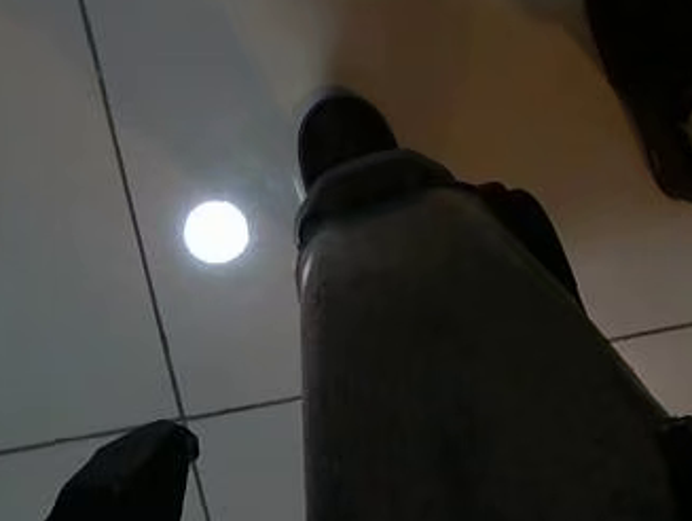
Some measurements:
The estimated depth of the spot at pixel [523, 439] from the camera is 116 mm.
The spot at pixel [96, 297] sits 627 mm from the camera.
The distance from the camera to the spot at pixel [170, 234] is 621 mm.
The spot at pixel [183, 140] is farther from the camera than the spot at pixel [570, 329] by 457 mm.
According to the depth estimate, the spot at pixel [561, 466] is 110 mm from the camera.
